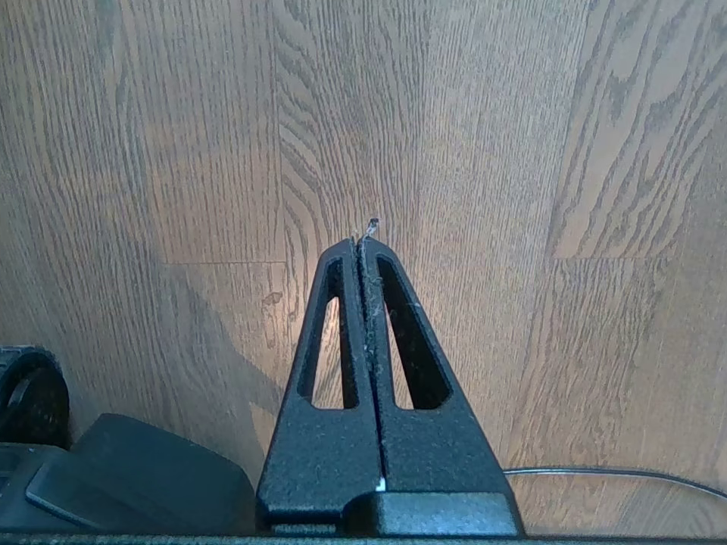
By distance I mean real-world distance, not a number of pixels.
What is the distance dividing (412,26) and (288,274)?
24.1 centimetres

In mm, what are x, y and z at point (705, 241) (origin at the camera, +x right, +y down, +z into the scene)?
(317, -28, 484)

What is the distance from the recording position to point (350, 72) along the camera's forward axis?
0.403 metres

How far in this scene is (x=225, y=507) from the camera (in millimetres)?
461

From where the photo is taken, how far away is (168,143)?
0.417 m

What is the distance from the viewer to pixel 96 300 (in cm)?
47.4

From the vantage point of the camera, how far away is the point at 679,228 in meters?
0.475

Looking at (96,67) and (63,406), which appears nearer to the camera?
(96,67)

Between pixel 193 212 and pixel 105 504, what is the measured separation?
0.251 meters

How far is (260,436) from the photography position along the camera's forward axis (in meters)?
0.554

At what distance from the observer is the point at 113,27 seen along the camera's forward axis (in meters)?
0.377

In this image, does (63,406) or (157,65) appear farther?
(63,406)

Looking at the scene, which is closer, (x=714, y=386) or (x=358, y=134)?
(x=358, y=134)

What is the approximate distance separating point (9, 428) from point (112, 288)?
15.4 centimetres

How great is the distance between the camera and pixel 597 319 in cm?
50.7

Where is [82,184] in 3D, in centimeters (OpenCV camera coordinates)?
(-25.9, -8.1, 42.7)

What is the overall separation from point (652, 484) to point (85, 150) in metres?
0.717

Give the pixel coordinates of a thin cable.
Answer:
[625,473]
